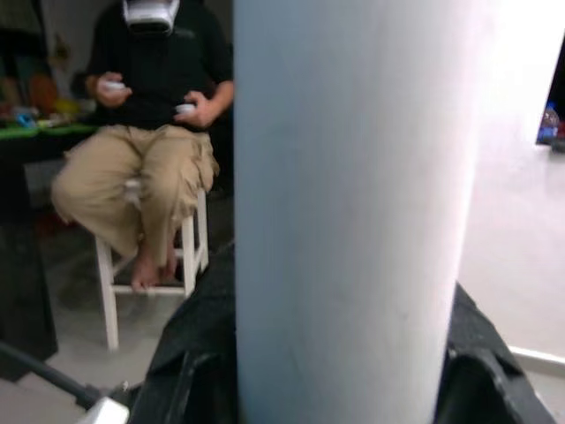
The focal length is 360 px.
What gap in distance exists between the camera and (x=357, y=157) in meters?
0.053

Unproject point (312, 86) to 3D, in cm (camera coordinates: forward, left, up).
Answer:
(5.1, -0.4, 1.7)

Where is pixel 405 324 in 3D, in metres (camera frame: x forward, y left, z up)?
(0.055, -0.019, -0.018)

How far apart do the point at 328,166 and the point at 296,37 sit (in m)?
0.019

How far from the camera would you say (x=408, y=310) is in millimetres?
55

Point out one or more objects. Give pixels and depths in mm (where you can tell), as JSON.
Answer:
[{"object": "seated person", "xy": [150, 116]}, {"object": "white stool", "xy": [189, 255]}, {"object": "leg", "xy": [353, 213], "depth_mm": 54}]

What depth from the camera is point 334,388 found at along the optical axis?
5.6cm

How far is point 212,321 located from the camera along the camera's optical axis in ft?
0.211

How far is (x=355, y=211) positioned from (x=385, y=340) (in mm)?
20

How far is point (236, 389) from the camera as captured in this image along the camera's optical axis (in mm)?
63

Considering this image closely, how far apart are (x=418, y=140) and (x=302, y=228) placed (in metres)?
0.022

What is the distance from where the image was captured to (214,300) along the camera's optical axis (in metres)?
0.068

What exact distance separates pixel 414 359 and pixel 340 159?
3.3 centimetres

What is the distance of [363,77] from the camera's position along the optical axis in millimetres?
50

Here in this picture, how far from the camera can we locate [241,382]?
6.2 cm
